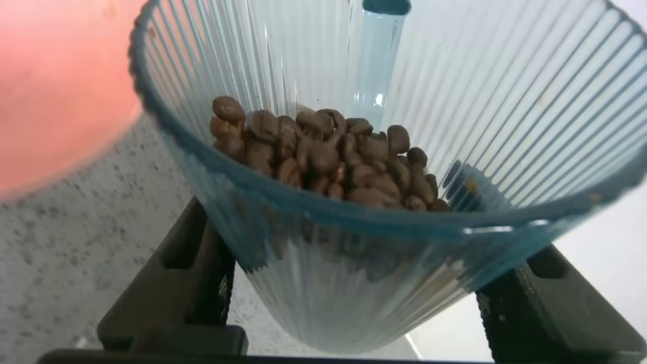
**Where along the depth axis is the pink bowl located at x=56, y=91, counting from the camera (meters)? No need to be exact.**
0.11 meters from the camera.

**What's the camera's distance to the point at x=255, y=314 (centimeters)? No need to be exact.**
It's 24 centimeters away.

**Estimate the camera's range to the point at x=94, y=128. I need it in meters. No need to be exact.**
That's 0.10 meters.

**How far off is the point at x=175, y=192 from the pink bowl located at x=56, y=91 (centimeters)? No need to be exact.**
The distance is about 9 centimeters.

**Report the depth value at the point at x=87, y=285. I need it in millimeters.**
Depth: 146 millimeters.

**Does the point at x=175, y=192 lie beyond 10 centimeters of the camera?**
yes

